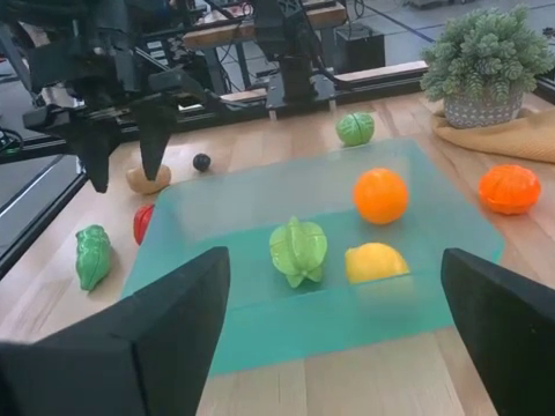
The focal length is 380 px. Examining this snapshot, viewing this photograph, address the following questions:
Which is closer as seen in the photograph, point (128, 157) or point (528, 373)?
point (528, 373)

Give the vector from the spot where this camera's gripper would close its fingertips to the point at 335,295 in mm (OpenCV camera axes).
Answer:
(16, 34, 115)

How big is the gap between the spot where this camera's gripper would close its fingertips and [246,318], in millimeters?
137

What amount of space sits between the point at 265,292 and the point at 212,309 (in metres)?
0.244

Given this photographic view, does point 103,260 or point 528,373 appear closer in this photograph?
point 528,373

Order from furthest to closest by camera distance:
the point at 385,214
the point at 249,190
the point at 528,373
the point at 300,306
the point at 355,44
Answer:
the point at 355,44 > the point at 249,190 > the point at 385,214 > the point at 300,306 > the point at 528,373

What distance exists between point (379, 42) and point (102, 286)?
233.2 centimetres

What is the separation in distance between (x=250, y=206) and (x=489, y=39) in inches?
12.28

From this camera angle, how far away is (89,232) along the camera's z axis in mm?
411

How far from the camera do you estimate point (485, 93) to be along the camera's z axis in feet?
1.341

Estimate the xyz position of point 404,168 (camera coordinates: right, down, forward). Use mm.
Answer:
(128, -40, 371)

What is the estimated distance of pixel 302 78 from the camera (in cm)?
63.8

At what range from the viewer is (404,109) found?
593 millimetres

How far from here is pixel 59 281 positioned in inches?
15.86

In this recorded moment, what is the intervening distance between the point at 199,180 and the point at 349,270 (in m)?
0.172

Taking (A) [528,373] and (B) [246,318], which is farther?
(B) [246,318]

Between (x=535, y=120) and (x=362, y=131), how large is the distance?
8.19 inches

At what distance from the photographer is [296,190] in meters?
0.389

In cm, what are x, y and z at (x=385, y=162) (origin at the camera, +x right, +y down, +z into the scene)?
(11.0, -4.6, 37.5)

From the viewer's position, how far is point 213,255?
0.097 meters

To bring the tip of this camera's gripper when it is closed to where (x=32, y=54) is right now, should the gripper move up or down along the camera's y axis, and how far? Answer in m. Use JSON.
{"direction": "up", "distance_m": 0.155}

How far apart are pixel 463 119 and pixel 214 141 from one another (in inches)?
14.98

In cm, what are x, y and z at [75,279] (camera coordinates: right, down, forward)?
(-20.6, 7.3, 40.1)

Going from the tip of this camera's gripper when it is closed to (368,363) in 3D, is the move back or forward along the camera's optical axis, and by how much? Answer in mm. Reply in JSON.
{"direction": "forward", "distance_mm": 142}

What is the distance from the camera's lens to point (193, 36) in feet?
5.834

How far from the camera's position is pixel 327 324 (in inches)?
9.52

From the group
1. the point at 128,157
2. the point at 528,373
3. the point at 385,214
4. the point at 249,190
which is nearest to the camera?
the point at 528,373
